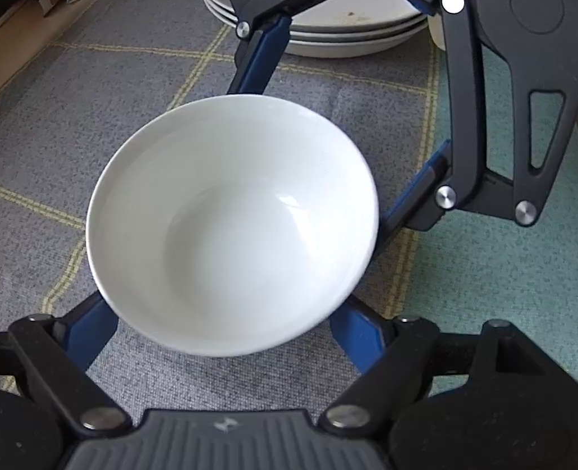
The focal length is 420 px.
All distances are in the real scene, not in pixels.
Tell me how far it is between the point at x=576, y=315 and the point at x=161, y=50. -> approx. 31.8 centimeters
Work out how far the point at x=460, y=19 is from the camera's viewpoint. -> approx. 10.9 centimeters
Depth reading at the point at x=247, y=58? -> approx. 16.1 centimeters
